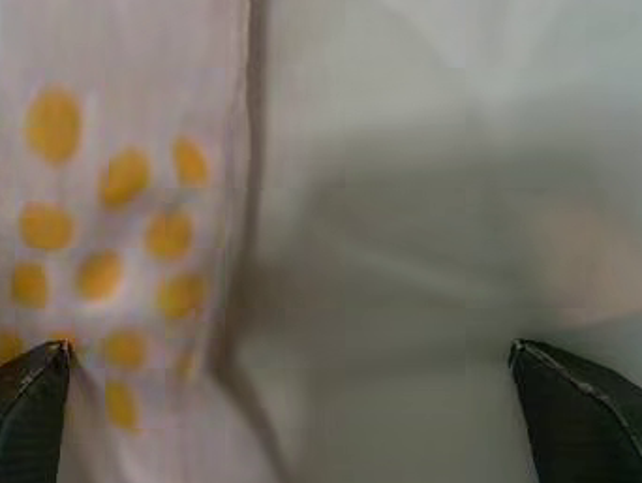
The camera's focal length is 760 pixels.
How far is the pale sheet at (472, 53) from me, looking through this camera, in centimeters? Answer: The depth is 10.8 centimeters.
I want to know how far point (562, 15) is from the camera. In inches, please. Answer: Looks like 4.2 inches.
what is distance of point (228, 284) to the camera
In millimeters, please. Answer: Approximately 103 millimeters.
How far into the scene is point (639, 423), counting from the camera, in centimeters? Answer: The depth is 8.7 centimeters.
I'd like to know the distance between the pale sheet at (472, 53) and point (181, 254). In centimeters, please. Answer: Roughly 4.9 centimeters in a straight line.
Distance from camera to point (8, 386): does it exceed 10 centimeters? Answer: no
